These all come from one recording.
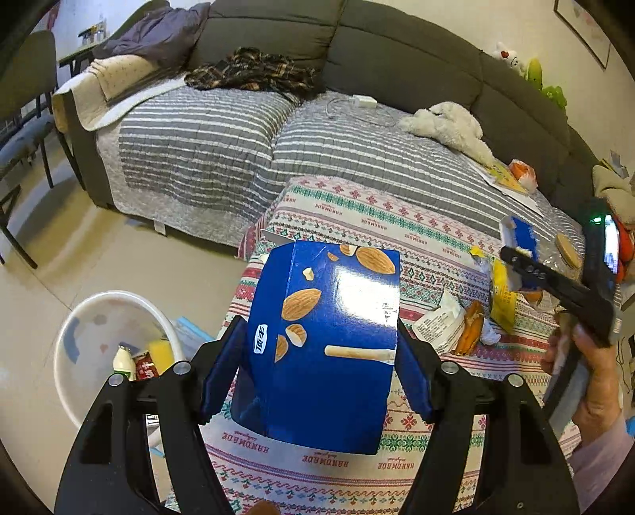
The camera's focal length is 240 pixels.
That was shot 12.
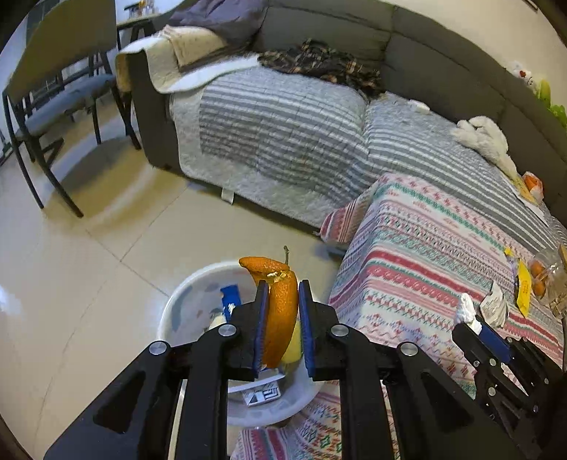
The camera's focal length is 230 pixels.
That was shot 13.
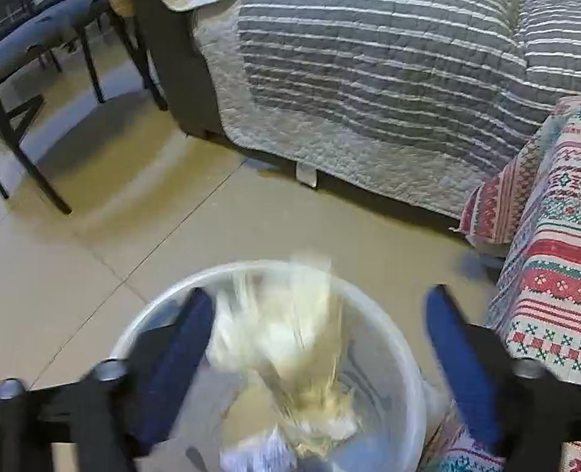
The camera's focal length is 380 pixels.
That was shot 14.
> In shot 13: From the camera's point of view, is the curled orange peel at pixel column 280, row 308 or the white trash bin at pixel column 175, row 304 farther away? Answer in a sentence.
That would be the white trash bin.
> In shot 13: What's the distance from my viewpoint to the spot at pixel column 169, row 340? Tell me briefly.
19.8cm from the camera.
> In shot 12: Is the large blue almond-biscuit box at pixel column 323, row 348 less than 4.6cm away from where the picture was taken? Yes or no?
no
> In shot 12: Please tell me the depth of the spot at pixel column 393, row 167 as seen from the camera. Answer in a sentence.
The camera is 40.7cm from the spot at pixel column 393, row 167.
